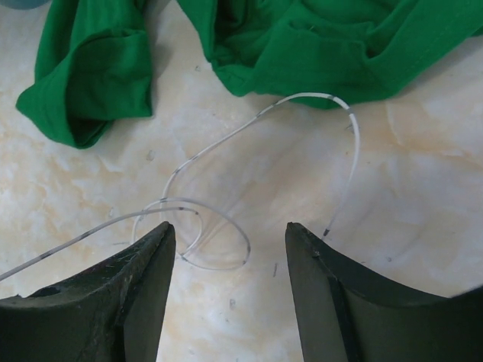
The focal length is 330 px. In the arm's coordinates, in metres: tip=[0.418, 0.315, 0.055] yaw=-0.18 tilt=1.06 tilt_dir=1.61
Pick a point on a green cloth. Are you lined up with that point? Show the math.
Green cloth: pixel (342, 47)
Where the gripper would land if lowered straight down: (254, 230)
Offset right in the picture ≈ 0.051 m
Offset up in the picture ≈ 0.079 m
Picture right, in the arm's axes = (cos(yaw), sin(yaw)) = (cos(-0.18), sin(-0.18)) = (0.984, -0.179)
Picture up, in the arm's axes = (-sin(yaw), cos(yaw)) = (0.179, 0.984)
Move = offset right × picture right + offset up × picture up = 0.051 × (0.984, -0.179) + 0.079 × (0.179, 0.984) = (0.064, 0.069) m
Target = tip + move = (0.418, 0.315) + (0.064, 0.069) = (0.482, 0.384) m
Length of the move = √(0.064² + 0.069²) = 0.094 m
Lined up (within 0.02 m)? 0.094 ≥ 0.02, so no
